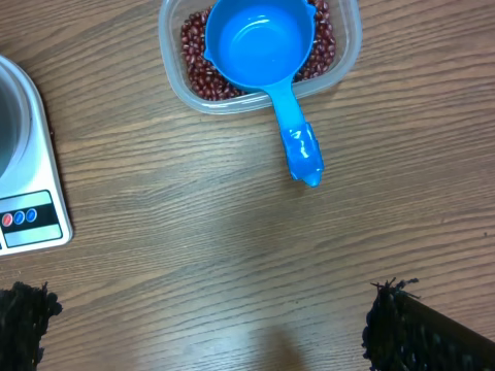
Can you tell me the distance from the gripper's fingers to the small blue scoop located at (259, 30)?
28.2 centimetres.
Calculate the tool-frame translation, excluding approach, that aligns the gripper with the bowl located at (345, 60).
Go 10.6 centimetres right and 5.1 centimetres up.
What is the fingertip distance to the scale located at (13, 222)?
My estimate: 33.8 centimetres.
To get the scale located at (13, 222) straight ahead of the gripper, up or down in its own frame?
Go down.
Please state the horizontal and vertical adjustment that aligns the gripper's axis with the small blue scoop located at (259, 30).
Shift 4.2 centimetres right and 7.3 centimetres up.
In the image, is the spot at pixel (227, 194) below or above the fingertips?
In the image, the spot at pixel (227, 194) is above the fingertips.
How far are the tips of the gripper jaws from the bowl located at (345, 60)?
Something like 24.3 centimetres.
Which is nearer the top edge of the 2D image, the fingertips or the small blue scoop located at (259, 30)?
The small blue scoop located at (259, 30) is closer to the top edge than the fingertips.
